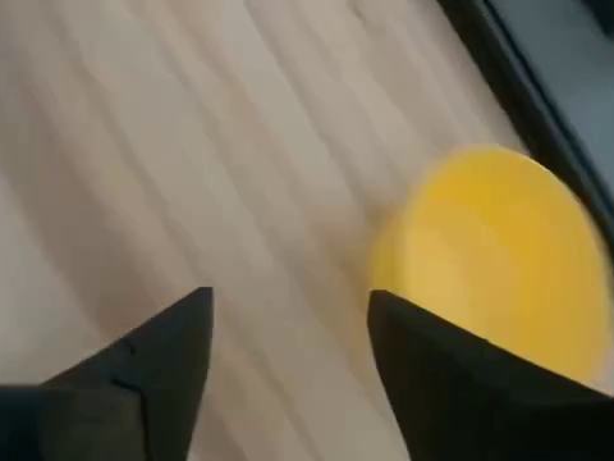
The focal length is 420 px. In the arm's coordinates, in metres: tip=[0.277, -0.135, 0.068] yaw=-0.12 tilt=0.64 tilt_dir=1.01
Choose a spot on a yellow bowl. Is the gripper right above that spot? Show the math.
Yellow bowl: at (494, 261)
Spot straight below the gripper: (226, 311)
Offset right in the picture ≈ 0.141 m
Offset up in the picture ≈ 0.027 m
Picture right, in the arm's axes = (cos(yaw), sin(yaw)) = (cos(-0.12), sin(-0.12)) = (0.993, -0.120)
Picture up, in the arm's axes = (-sin(yaw), cos(yaw)) = (0.120, 0.993)
Move = offset right * picture right + offset up * picture up = 0.141 * (0.993, -0.120) + 0.027 * (0.120, 0.993) = (0.143, 0.010) m
New position = tip + move = (0.277, -0.135) + (0.143, 0.010) = (0.420, -0.125) m
Length of the move = sqrt(0.143^2 + 0.010^2) = 0.143 m
Lined up (within 0.02 m)? 0.143 >= 0.02, so no
